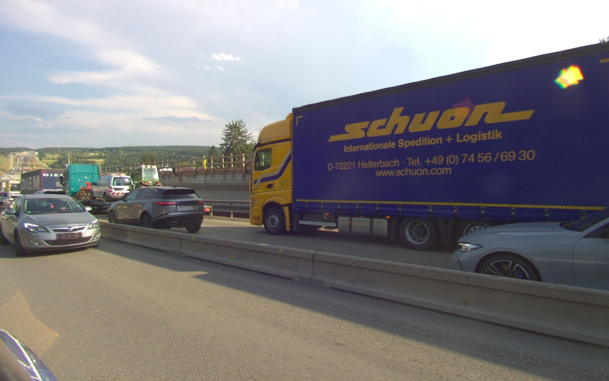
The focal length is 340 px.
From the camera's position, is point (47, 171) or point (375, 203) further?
point (47, 171)

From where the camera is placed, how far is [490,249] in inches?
183

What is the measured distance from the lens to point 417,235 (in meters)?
8.37

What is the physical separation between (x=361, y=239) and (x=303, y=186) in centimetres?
233

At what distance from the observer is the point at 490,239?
4773mm

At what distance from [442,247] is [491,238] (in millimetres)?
3291

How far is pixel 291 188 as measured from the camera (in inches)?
422

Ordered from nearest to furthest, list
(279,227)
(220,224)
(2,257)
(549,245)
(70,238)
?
1. (549,245)
2. (2,257)
3. (70,238)
4. (279,227)
5. (220,224)

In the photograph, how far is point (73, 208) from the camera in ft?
32.8

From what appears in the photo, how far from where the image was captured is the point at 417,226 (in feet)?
27.5

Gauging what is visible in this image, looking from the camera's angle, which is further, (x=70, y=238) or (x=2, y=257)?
(x=70, y=238)

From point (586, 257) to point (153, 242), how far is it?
8.60 m

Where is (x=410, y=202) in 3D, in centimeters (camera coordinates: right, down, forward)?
(256, 28, 822)

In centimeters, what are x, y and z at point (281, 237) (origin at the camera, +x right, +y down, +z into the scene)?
(-73, 147, 1083)

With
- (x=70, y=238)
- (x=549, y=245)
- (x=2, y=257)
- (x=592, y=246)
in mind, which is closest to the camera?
(x=592, y=246)

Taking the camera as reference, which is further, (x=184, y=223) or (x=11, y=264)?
(x=184, y=223)

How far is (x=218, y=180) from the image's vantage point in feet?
89.5

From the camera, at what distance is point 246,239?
34.1 feet

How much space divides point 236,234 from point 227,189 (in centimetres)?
1613

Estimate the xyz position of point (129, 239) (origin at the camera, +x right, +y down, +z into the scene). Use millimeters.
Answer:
(-5084, 1394, 9590)

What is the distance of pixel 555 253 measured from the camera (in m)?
4.02

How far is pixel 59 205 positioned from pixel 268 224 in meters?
6.84

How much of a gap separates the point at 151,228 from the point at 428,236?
8159 mm
